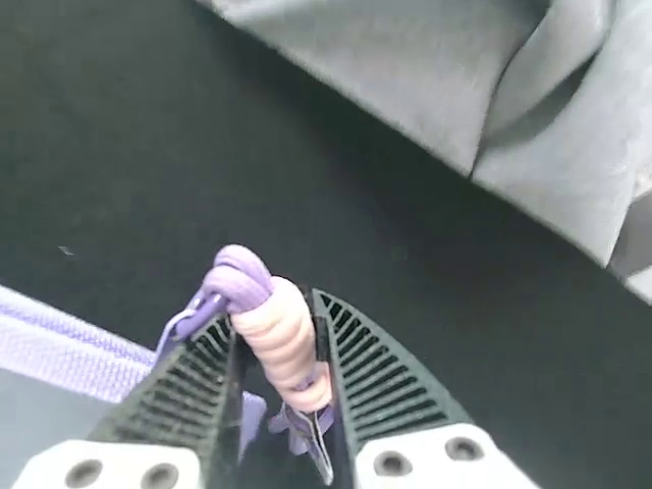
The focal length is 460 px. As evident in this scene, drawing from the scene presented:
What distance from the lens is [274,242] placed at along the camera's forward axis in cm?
26.3

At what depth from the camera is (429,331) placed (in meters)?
0.265

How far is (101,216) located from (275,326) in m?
0.161

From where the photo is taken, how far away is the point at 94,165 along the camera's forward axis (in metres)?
0.253

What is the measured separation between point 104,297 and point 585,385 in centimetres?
27.7

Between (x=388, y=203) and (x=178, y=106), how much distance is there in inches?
5.91

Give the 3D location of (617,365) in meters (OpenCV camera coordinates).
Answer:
(0.192, 0.082, 0.298)

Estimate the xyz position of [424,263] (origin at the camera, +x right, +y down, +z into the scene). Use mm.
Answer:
(66, 16, 292)

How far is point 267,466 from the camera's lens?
199mm

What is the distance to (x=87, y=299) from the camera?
0.702ft

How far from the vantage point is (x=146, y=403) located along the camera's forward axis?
0.093m

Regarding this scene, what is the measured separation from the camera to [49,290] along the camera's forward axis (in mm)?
210

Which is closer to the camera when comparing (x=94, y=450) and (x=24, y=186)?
(x=94, y=450)

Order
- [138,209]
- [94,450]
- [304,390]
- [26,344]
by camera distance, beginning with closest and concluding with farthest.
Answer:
[94,450]
[304,390]
[26,344]
[138,209]

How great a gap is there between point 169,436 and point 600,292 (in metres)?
0.334

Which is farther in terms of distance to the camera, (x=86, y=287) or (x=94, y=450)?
(x=86, y=287)

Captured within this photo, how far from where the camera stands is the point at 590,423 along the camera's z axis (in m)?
0.267

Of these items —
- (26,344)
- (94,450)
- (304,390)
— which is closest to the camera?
(94,450)

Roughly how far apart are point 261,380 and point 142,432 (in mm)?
133

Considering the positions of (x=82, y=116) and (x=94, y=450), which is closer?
(x=94, y=450)

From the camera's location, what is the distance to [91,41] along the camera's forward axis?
0.301 m

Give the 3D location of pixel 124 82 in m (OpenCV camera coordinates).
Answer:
(-0.124, -0.098, 0.292)

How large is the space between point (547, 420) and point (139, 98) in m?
0.308
